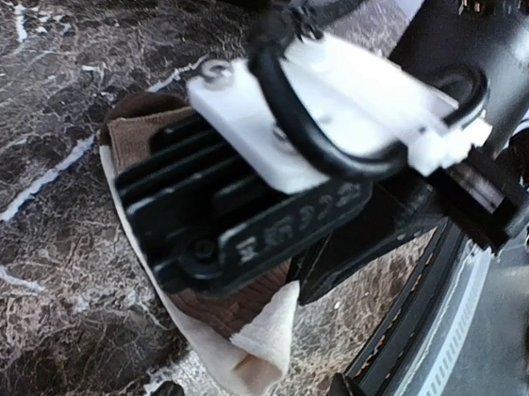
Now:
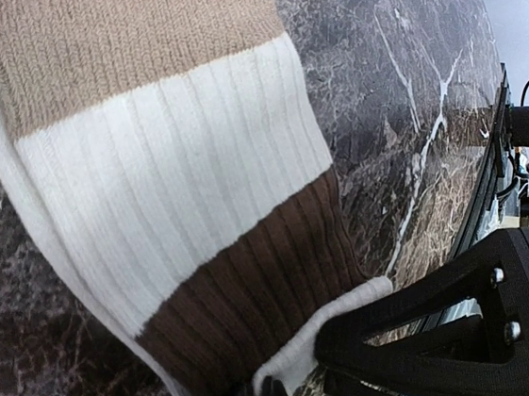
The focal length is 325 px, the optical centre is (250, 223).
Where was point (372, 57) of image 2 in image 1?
hidden
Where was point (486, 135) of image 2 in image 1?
hidden
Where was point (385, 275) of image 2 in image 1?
hidden
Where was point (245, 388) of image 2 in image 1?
on the gripper
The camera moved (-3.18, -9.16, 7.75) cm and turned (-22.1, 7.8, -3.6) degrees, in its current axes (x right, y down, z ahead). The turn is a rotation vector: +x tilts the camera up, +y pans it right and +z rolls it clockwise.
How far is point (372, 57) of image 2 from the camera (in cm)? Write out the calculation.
In image 1: hidden, so can't triangulate
Depth by eye ≈ 12.9 cm
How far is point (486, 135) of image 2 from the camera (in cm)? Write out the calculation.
In image 1: hidden, so can't triangulate
Depth by eye ≈ 29.5 cm
